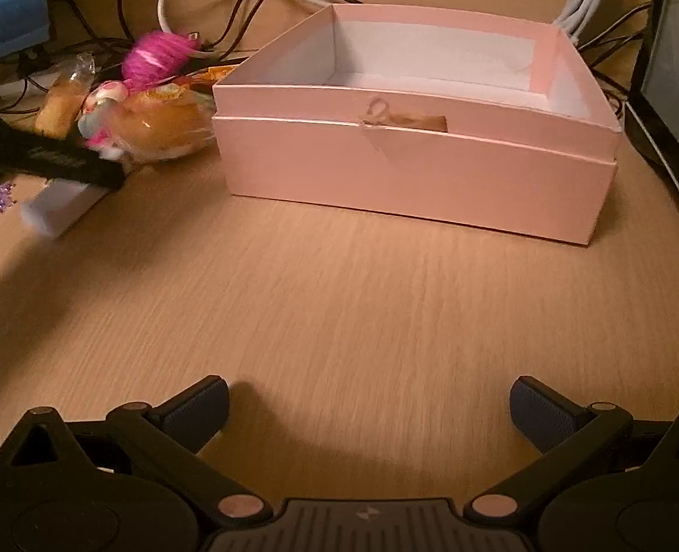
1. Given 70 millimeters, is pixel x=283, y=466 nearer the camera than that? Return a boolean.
false
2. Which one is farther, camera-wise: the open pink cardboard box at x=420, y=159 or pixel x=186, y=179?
pixel x=186, y=179
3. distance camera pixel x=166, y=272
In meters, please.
roughly 0.208 meters
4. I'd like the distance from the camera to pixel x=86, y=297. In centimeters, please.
roughly 20.0 centimeters
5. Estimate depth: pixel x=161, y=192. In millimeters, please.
roughly 253 millimeters
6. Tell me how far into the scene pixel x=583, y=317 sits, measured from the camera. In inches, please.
roughly 6.9 inches
